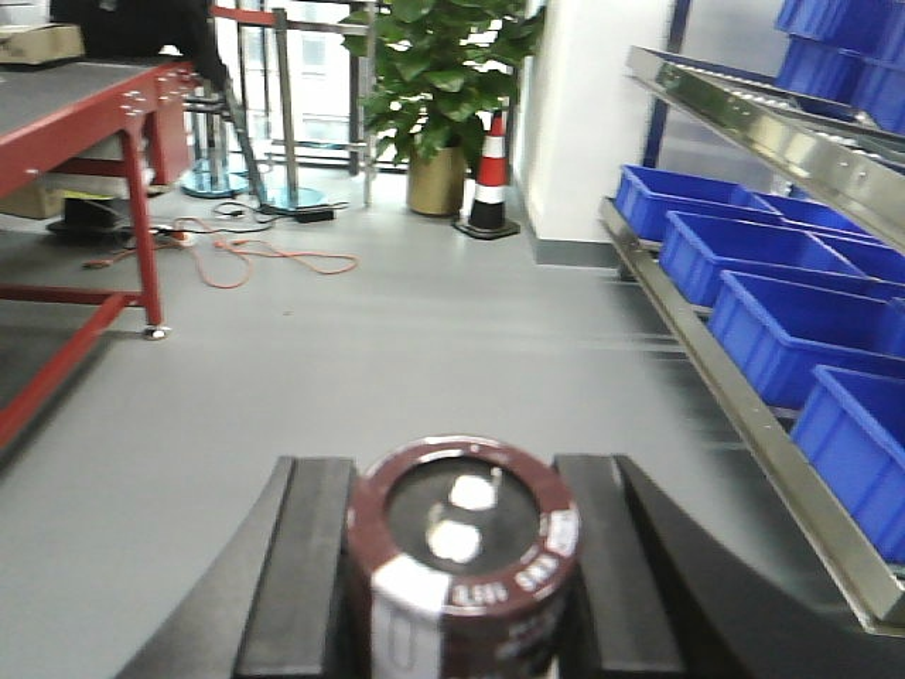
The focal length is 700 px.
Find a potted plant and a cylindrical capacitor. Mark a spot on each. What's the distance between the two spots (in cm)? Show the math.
Potted plant: at (440, 72), depth ≈ 277.2 cm
Cylindrical capacitor: at (460, 567), depth ≈ 8.9 cm
Difference in the image plane ≈ 99.3 cm
Depth difference = 277.2 − 8.9 = 268.3 cm
Distance = √(difference in the image plane² + depth difference²) = √(99.3² + 268.3²) = 286.1 cm
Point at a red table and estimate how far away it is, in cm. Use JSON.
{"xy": [85, 119], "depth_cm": 164.8}
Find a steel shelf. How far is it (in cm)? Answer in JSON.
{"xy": [736, 410], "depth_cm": 151.3}
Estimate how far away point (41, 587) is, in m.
1.35
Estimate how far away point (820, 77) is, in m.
2.07
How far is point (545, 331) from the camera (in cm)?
232.2
